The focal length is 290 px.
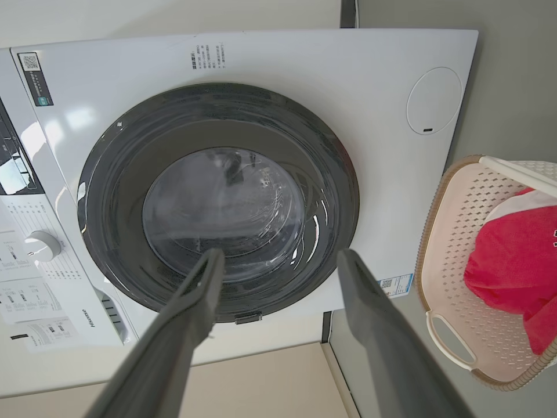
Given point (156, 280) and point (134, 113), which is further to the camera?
point (156, 280)

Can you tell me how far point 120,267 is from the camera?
1.624 ft

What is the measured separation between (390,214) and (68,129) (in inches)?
22.04

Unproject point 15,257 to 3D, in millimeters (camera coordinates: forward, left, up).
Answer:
(505, 480, -89)

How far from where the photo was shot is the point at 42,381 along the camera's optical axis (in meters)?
0.91

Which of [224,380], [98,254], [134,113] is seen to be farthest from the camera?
[224,380]

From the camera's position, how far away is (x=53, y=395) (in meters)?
0.94

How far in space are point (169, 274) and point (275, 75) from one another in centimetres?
39.9

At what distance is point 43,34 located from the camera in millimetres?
550

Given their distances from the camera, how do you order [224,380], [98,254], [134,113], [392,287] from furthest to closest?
[224,380] > [392,287] > [98,254] > [134,113]

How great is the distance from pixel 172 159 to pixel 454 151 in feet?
1.67

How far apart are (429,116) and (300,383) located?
1.04 meters

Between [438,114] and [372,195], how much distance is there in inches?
6.76

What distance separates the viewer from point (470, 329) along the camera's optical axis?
43.4cm

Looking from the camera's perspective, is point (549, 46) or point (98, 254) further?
point (98, 254)

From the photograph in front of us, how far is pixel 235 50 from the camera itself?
14.74 inches

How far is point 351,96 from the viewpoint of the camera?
42.9 centimetres

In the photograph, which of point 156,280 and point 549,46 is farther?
point 156,280

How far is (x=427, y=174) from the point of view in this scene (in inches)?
20.96

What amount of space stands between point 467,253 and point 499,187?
118 mm

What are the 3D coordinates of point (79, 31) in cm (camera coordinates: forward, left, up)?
(56.0, 40.4, 36.0)

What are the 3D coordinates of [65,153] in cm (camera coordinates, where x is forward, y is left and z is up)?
(40.7, 30.9, 8.0)

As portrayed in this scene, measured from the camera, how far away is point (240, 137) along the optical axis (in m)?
0.41
